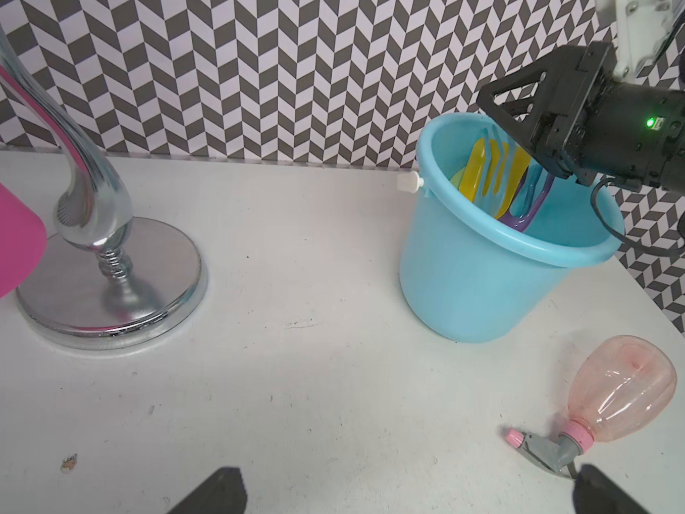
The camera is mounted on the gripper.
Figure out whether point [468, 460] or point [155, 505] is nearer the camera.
Point [155, 505]
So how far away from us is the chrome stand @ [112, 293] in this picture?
Roughly 34.6cm
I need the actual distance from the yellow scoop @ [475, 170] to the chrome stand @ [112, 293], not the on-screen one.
Roughly 39.9cm
